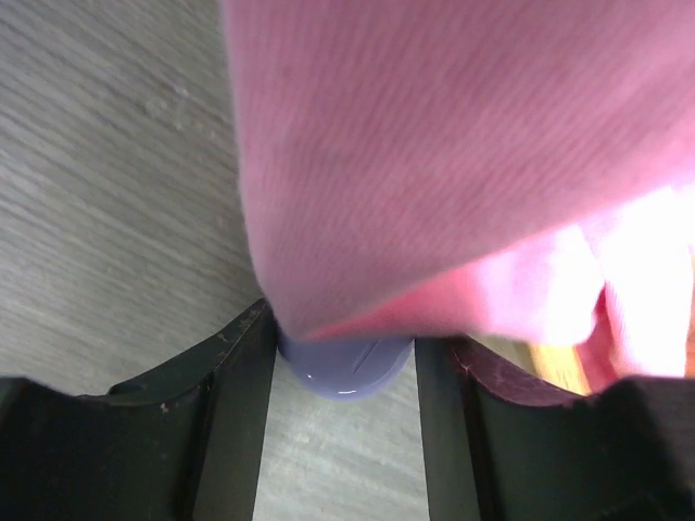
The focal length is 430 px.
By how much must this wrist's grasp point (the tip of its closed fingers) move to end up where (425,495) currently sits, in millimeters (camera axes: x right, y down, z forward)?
(36, 84, 33)

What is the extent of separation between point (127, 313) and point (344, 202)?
0.09 meters

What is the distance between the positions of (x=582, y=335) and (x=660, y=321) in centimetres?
3.3

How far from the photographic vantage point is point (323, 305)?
4.02 inches

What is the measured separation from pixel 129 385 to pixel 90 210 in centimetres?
7.7

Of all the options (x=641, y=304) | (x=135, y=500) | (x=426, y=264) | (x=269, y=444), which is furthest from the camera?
(x=269, y=444)

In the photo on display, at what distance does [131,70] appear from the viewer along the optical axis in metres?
0.13

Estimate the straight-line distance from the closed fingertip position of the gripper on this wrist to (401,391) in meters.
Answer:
0.05

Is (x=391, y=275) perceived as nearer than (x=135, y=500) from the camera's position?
No

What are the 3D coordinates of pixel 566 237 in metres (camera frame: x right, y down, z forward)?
(0.057, -0.006, 0.110)

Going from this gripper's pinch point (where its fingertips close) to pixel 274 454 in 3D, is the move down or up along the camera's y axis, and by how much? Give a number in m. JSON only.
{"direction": "down", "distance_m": 0.055}

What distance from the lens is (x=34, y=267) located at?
126mm

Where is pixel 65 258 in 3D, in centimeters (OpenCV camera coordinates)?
(-8.6, -0.1, 12.9)

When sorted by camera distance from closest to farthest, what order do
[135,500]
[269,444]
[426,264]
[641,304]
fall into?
[135,500]
[426,264]
[641,304]
[269,444]

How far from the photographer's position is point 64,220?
12.7 centimetres

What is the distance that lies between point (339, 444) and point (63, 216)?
0.410ft

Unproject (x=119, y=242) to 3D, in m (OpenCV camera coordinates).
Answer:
(-0.071, -0.006, 0.133)

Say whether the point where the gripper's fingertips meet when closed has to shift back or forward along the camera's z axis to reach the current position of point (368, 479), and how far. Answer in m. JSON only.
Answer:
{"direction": "forward", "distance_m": 0.023}

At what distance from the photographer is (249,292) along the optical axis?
147 mm

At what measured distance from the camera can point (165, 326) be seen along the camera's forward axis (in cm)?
14.0

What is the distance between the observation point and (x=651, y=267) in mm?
123

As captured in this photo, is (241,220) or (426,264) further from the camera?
(241,220)

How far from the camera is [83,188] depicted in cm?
12.8

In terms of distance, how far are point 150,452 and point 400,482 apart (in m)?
0.15

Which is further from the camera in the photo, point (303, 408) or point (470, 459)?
point (303, 408)

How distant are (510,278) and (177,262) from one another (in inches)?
4.02

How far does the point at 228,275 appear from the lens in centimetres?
14.4
